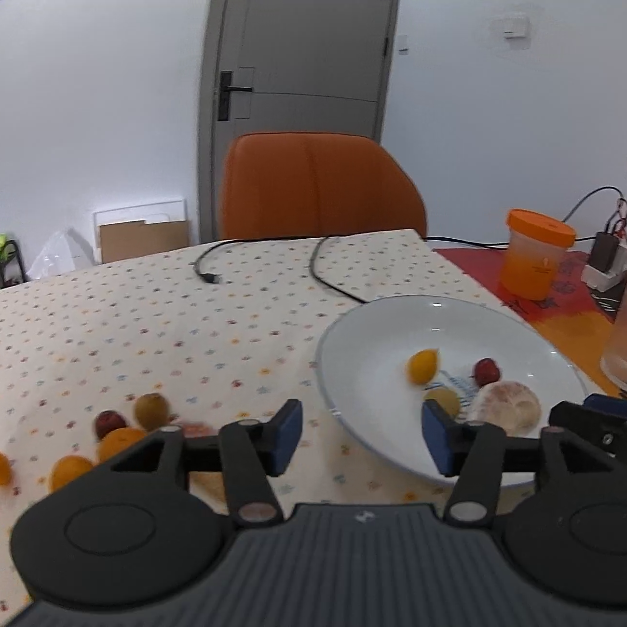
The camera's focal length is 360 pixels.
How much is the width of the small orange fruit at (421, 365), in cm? Maybe 2.4 centimetres.
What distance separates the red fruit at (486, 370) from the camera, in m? I'd say 0.275 metres.
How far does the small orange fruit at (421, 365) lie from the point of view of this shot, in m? It's 0.272 metres away.
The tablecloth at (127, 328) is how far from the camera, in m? The tablecloth at (127, 328) sits about 0.299 metres away.
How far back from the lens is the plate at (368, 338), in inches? Its depth is about 11.6 inches.
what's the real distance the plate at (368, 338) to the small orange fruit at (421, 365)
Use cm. Roughly 5.0 centimetres in a straight line.
